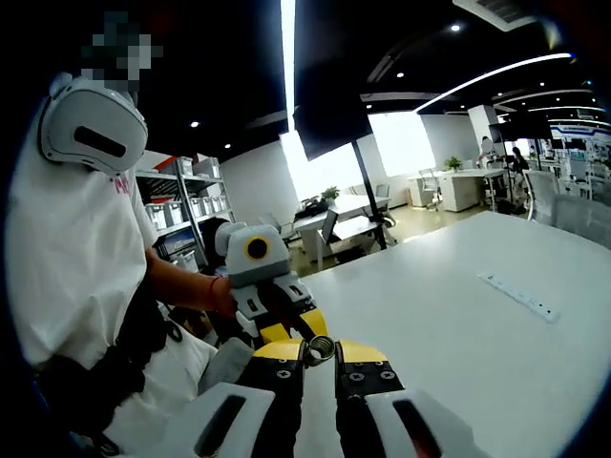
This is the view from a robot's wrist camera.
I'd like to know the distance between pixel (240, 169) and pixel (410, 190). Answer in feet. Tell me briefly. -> About 13.1 feet.
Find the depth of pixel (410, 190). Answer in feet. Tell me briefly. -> Maybe 14.2 feet.
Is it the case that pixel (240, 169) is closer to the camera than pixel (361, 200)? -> No
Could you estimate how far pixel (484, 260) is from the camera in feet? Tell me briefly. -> The camera is 1.6 feet from pixel (484, 260).
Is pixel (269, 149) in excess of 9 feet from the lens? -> Yes
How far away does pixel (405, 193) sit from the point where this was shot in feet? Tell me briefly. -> That's 14.7 feet.
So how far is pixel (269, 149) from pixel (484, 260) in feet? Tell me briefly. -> Estimated: 14.6 feet.
